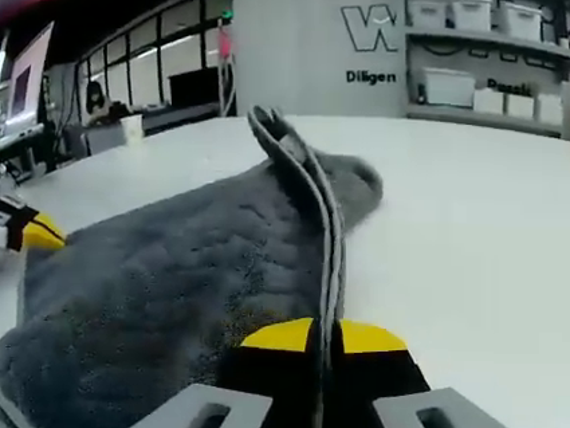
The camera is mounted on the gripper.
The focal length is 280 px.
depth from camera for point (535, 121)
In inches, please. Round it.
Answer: 54 inches or so.
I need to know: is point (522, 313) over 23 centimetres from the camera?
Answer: No.
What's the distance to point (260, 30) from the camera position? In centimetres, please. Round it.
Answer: That's 235 centimetres.
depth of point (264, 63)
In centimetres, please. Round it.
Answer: 250 centimetres or so.
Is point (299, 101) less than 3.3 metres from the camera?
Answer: Yes.
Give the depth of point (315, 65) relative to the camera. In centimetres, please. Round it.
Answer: That's 238 centimetres.
